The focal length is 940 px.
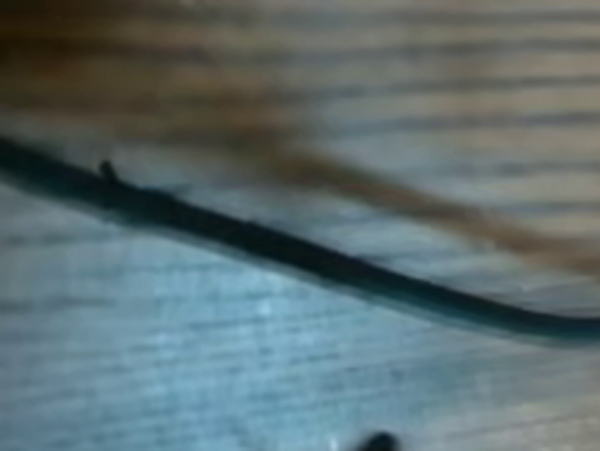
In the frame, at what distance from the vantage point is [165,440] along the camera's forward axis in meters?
0.128

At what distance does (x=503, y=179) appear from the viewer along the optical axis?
0.372ft

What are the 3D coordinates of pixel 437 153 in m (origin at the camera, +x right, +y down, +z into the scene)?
(0.016, -0.008, 0.110)

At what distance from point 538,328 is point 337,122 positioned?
0.145 ft

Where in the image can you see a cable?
(472,311)

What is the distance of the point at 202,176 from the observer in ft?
0.354

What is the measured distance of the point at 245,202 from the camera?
0.110 meters

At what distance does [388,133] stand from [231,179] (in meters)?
0.018

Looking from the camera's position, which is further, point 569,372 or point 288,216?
point 569,372

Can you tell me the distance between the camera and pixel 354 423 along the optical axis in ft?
0.431

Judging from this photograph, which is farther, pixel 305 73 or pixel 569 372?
pixel 569 372

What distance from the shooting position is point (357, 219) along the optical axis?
114 mm

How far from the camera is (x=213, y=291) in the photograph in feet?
0.383

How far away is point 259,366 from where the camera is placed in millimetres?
124

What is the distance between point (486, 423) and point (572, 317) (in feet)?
0.069

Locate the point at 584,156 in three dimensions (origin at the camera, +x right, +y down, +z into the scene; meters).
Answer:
(0.035, -0.009, 0.113)
